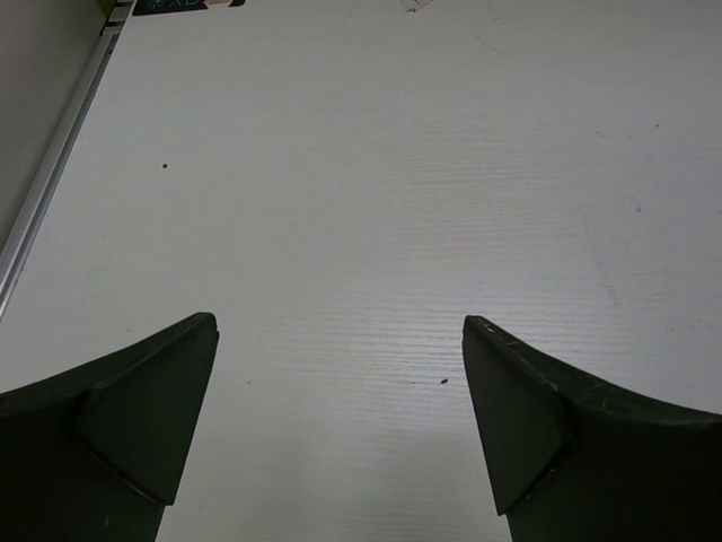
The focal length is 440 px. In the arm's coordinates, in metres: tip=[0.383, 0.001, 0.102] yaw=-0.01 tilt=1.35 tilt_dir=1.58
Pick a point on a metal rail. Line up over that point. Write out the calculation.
Metal rail: pixel (51, 186)
Where the gripper would land: (361, 388)
Error right in the picture ≈ -0.238 m
Error up in the picture ≈ 0.159 m
Picture right, in the arm's axes = (cos(yaw), sin(yaw)) = (cos(-0.01), sin(-0.01)) = (1.000, -0.010)
Picture up, in the arm's axes = (-sin(yaw), cos(yaw)) = (0.010, 1.000)
Move = error right × picture right + error up × picture up = -0.238 × (1.000, -0.010) + 0.159 × (0.010, 1.000) = (-0.236, 0.161) m
Target = tip + move = (0.383, 0.001) + (-0.236, 0.161) = (0.147, 0.162) m
Distance to move = √((-0.236)² + 0.161²) = 0.286 m
Lined up already (within 0.02 m)? 0.286 ≥ 0.02, so no
